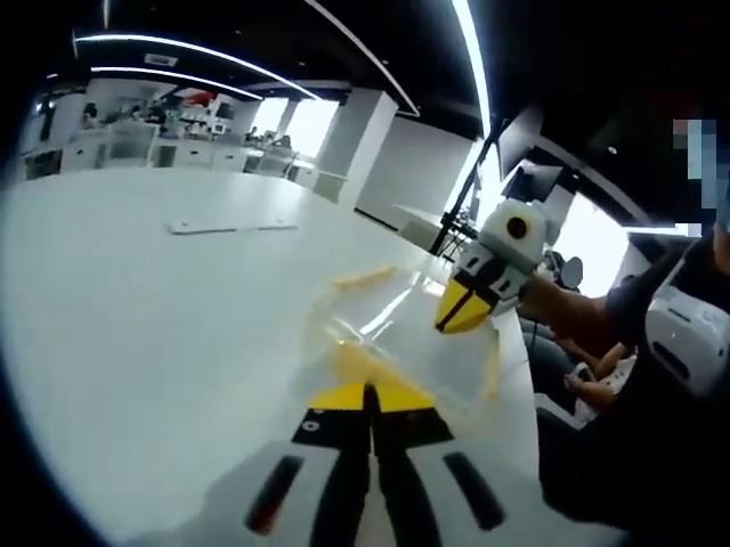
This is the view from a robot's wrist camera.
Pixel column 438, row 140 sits 4.25m from the camera.
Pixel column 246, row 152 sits 2.20m from the camera.
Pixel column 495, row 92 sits 2.14m from the camera.
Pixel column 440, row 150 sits 4.28m from the camera.
